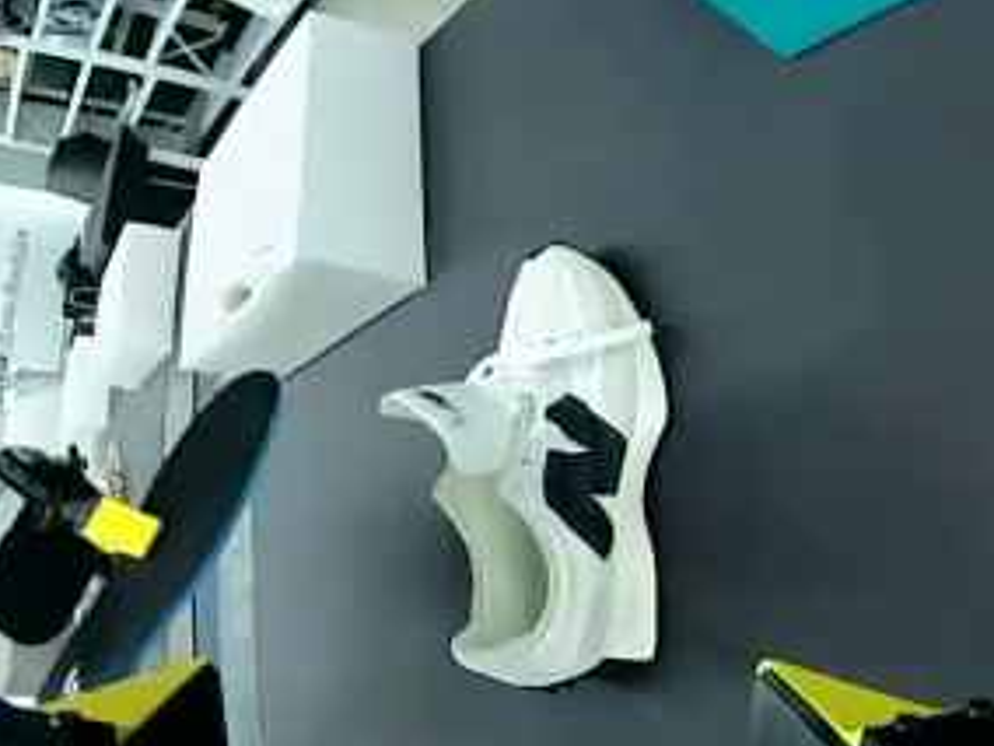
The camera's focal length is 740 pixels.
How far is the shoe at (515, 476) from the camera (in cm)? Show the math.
True size ≈ 14.7 cm
Edges: (434, 500), (659, 435)
Size in pixels = √((659 - 434)² + (500 - 435)²) = 234 px
Depth = focal length · true size / size in pixels = 740 · 14.7 / 234 = 46.5 cm
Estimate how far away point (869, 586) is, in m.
0.341
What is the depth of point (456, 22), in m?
0.720
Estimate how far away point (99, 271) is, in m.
3.411
